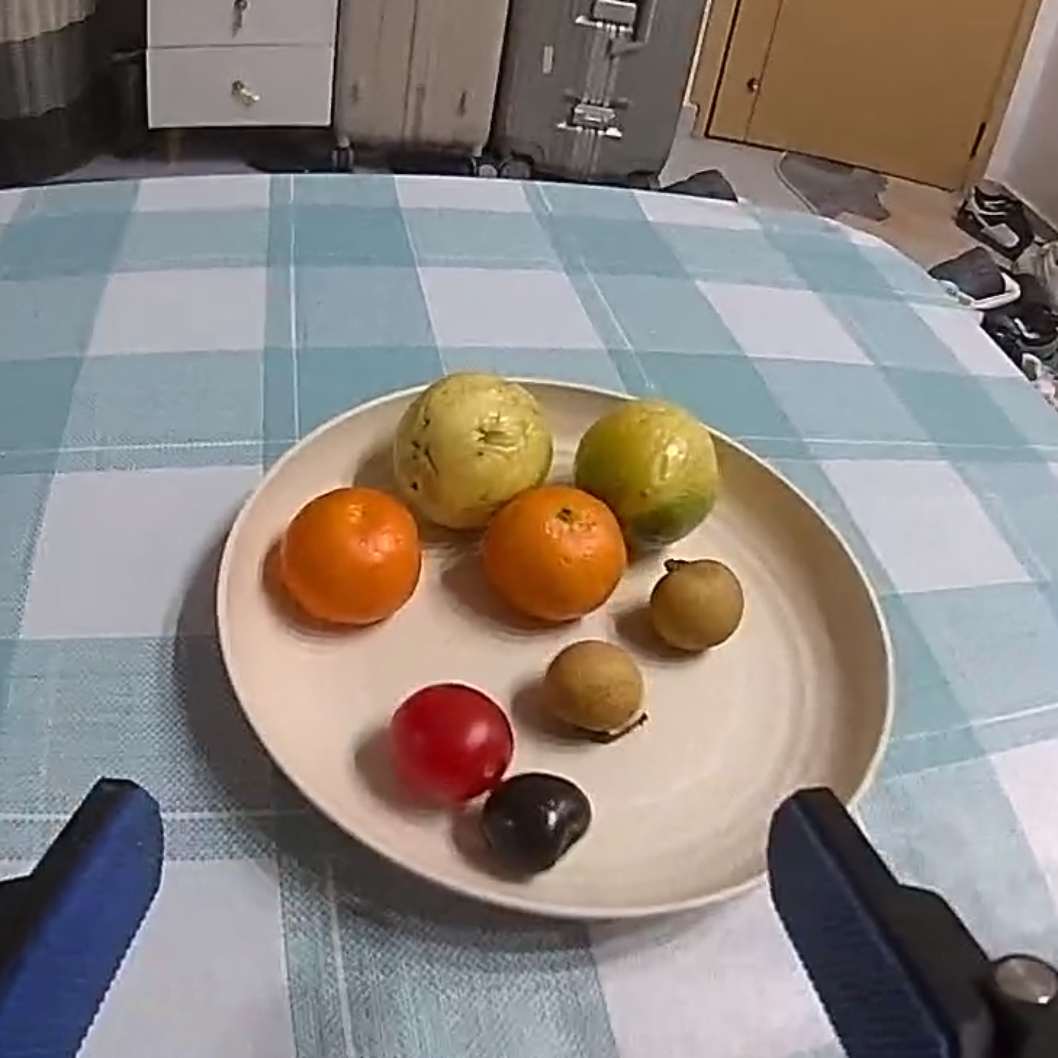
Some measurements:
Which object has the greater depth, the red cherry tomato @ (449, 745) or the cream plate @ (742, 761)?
the cream plate

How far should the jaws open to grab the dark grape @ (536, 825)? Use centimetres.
2.7 centimetres

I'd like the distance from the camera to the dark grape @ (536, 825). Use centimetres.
20.2 centimetres

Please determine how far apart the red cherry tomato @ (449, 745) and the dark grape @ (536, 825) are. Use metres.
0.028 metres

